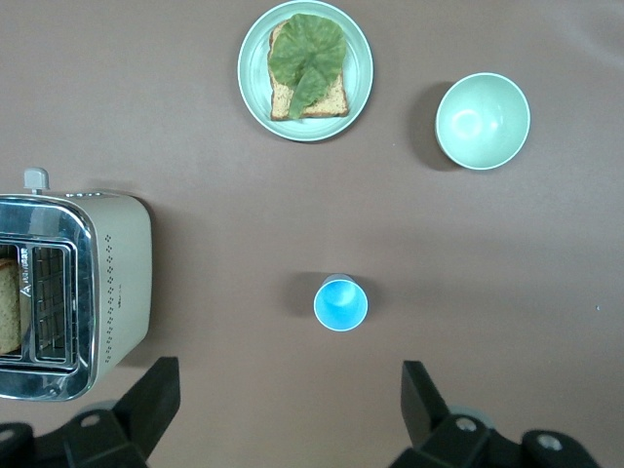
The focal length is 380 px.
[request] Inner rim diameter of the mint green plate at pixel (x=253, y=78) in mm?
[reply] 190
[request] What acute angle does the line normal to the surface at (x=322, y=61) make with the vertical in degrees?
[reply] 6
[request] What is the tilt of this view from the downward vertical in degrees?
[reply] 7
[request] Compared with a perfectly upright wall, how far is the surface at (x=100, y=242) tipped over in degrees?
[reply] 3
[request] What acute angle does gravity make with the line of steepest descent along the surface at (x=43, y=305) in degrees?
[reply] 42
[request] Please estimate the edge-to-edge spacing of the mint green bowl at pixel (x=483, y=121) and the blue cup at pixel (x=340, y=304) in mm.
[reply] 237
